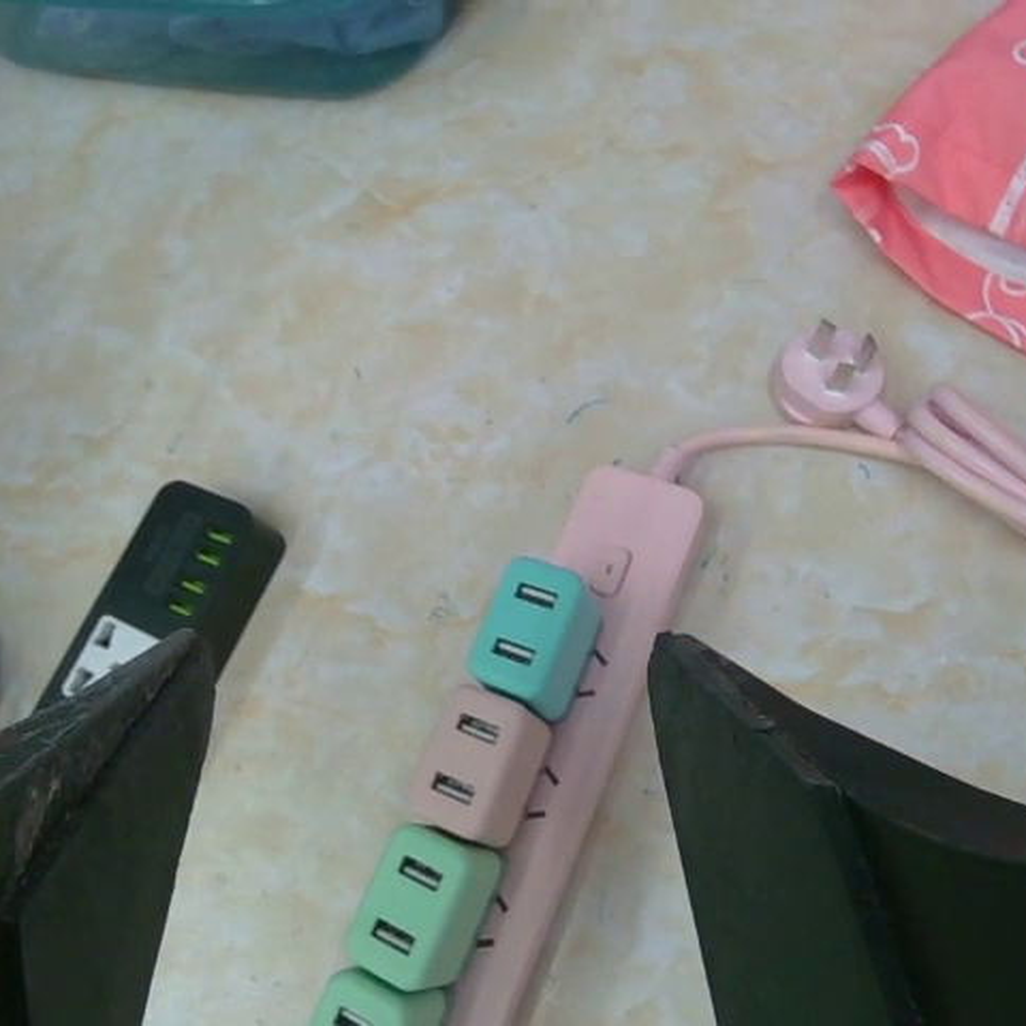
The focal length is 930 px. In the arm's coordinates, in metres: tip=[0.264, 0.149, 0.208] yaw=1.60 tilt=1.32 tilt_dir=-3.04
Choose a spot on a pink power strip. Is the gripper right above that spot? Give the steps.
Pink power strip: at (638, 514)
Spot straight below the gripper: (573, 798)
Gap right in the picture ≈ 0.028 m
Gap up in the picture ≈ 0.095 m
Picture right, in the arm's axes = (cos(yaw), sin(yaw)) = (cos(1.60), sin(1.60)) = (-0.029, 1.000)
Picture up, in the arm's axes = (-sin(yaw), cos(yaw)) = (-1.000, -0.029)
Move = gap right × picture right + gap up × picture up = 0.028 × (-0.029, 1.000) + 0.095 × (-1.000, -0.029) = (-0.096, 0.025) m
Target = tip + move = (0.264, 0.149) + (-0.096, 0.025) = (0.168, 0.174) m
Length of the move = √((-0.096)² + 0.025²) = 0.099 m
Lined up (within 0.02 m)? 0.099 ≥ 0.02, so no
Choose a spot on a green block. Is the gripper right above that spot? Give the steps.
Green block: at (430, 892)
Spot straight below the gripper: (573, 798)
Gap right in the picture ≈ -0.035 m
Gap up in the picture ≈ -0.029 m
Picture right, in the arm's axes = (cos(yaw), sin(yaw)) = (cos(1.60), sin(1.60)) = (-0.029, 1.000)
Picture up, in the arm's axes = (-sin(yaw), cos(yaw)) = (-1.000, -0.029)
Move = gap right × picture right + gap up × picture up = -0.035 × (-0.029, 1.000) + (-0.029) × (-1.000, -0.029) = (0.030, -0.034) m
Target = tip + move = (0.264, 0.149) + (0.030, -0.034) = (0.294, 0.115) m
Length of the move = √(0.030² + (-0.034)²) = 0.045 m
Lined up (within 0.02 m)? 0.045 ≥ 0.02, so no
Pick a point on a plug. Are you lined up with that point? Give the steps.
Plug: at (537, 635)
Spot straight below the gripper: (573, 798)
Gap right in the picture ≈ -0.002 m
Gap up in the picture ≈ 0.040 m
Picture right, in the arm's axes = (cos(yaw), sin(yaw)) = (cos(1.60), sin(1.60)) = (-0.029, 1.000)
Picture up, in the arm's axes = (-sin(yaw), cos(yaw)) = (-1.000, -0.029)
Move = gap right × picture right + gap up × picture up = -0.002 × (-0.029, 1.000) + 0.040 × (-1.000, -0.029) = (-0.040, -0.003) m
Target = tip + move = (0.264, 0.149) + (-0.040, -0.003) = (0.224, 0.146) m
Length of the move = √((-0.040)² + (-0.003)²) = 0.040 m
Lined up (within 0.02 m)? 0.040 ≥ 0.02, so no
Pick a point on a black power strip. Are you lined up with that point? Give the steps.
Black power strip: at (204, 554)
Spot straight below the gripper: (573, 798)
Gap right in the picture ≈ -0.140 m
Gap up in the picture ≈ 0.098 m
Picture right, in the arm's axes = (cos(yaw), sin(yaw)) = (cos(1.60), sin(1.60)) = (-0.029, 1.000)
Picture up, in the arm's axes = (-sin(yaw), cos(yaw)) = (-1.000, -0.029)
Move = gap right × picture right + gap up × picture up = -0.140 × (-0.029, 1.000) + 0.098 × (-1.000, -0.029) = (-0.094, -0.143) m
Target = tip + move = (0.264, 0.149) + (-0.094, -0.143) = (0.170, 0.006) m
Length of the move = √((-0.094)² + (-0.143)²) = 0.171 m
Lined up (within 0.02 m)? 0.171 ≥ 0.02, so no
